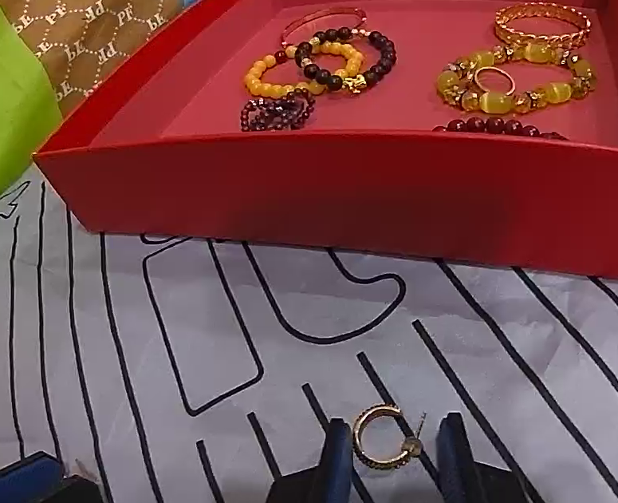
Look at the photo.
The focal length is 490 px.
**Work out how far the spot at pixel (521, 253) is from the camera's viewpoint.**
Approximately 138 millimetres.

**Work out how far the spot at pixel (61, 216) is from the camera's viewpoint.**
Approximately 241 millimetres.

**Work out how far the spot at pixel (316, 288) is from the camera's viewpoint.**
Approximately 162 millimetres.

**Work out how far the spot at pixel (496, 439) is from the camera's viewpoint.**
Approximately 114 millimetres.

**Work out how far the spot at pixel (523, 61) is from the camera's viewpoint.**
Approximately 228 millimetres.

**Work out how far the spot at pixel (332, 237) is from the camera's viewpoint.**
Approximately 165 millimetres.

